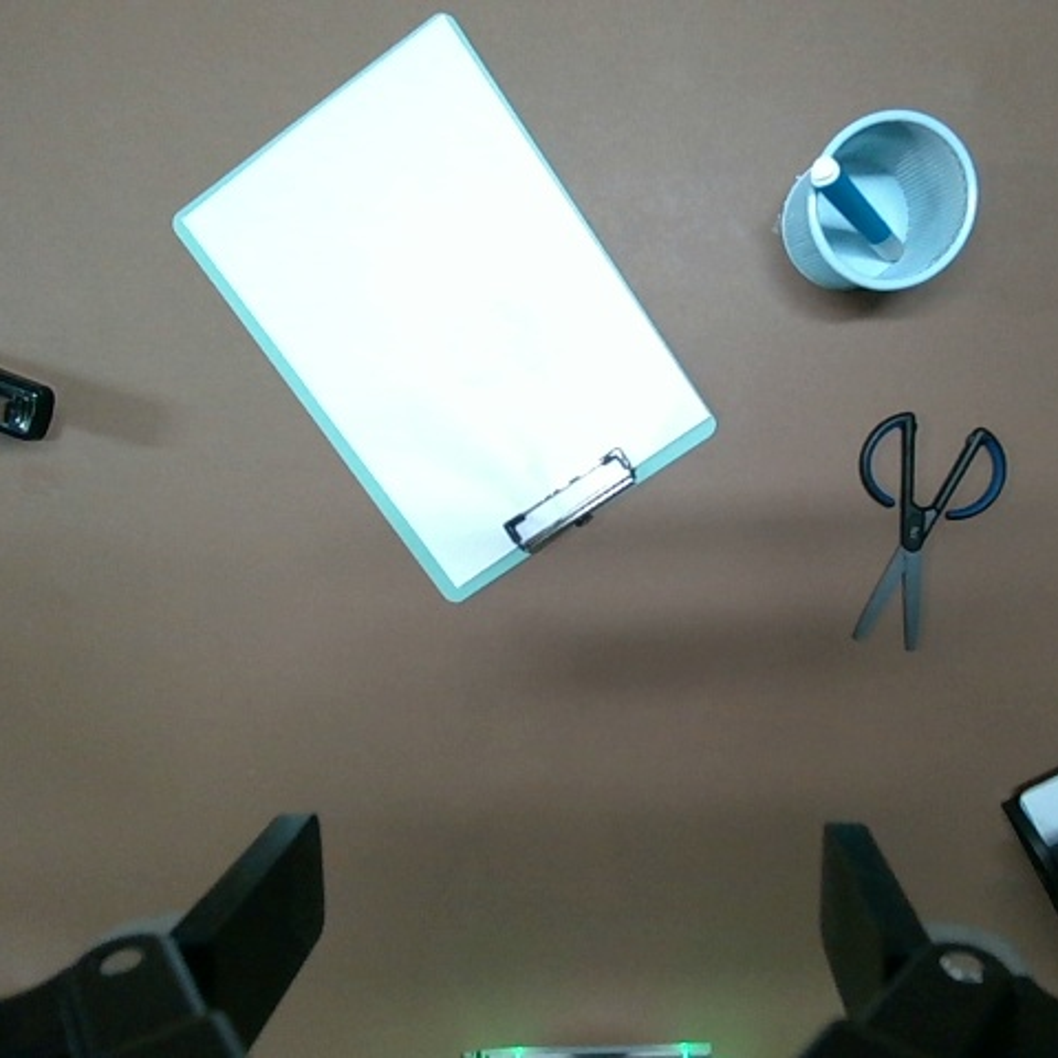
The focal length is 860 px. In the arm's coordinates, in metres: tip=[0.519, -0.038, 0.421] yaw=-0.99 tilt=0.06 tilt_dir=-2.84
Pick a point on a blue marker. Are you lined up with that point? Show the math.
Blue marker: at (829, 177)
Where the gripper would land: (624, 512)
Error right in the image ~ 0.108 m
Error up in the image ~ 0.189 m
Image right, in the arm's axes = (cos(yaw), sin(yaw)) = (cos(-0.99), sin(-0.99)) = (0.549, -0.836)
Image up, in the arm's axes = (-sin(yaw), cos(yaw)) = (0.836, 0.549)
Move = error right * image right + error up * image up = 0.108 * (0.549, -0.836) + 0.189 * (0.836, 0.549) = (0.217, 0.013) m
Target = tip + move = (0.519, -0.038) + (0.217, 0.013) = (0.736, -0.025) m
Distance to move = sqrt(0.217**2 + 0.013**2) = 0.217 m
Lined up (within 0.02 m)? 0.217 >= 0.02, so no
